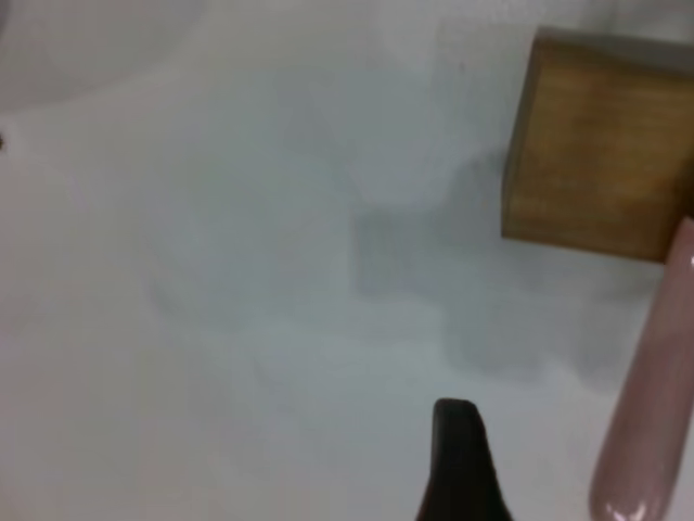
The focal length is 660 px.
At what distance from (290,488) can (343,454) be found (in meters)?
0.025

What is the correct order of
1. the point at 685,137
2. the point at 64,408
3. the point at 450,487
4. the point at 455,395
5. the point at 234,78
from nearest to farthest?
the point at 450,487
the point at 685,137
the point at 234,78
the point at 455,395
the point at 64,408

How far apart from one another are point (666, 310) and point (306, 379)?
107 millimetres

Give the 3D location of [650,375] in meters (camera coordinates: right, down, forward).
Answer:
(0.050, 0.018, 0.109)

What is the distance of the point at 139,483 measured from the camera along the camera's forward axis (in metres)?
0.226

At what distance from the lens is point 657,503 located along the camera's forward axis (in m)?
0.109

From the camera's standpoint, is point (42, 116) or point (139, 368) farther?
point (139, 368)

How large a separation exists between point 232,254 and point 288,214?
21mm

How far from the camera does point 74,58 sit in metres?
0.166

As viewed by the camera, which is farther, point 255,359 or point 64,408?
point 64,408

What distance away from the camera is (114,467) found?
0.226m

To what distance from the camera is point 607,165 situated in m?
0.118

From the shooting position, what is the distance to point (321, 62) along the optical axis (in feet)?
0.499

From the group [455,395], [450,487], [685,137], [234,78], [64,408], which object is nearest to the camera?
[450,487]

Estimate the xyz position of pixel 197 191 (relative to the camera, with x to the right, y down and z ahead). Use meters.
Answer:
(-0.038, -0.020, 0.173)

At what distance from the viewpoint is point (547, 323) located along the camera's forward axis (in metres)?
0.166

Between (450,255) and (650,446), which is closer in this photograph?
(650,446)

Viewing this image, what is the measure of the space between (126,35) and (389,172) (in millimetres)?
72

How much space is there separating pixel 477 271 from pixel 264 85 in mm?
69

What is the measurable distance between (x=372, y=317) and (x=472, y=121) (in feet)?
0.190

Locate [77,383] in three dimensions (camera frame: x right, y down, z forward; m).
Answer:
(-0.084, 0.038, 0.213)

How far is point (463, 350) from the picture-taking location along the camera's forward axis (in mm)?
174

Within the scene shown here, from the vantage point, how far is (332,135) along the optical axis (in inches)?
6.24
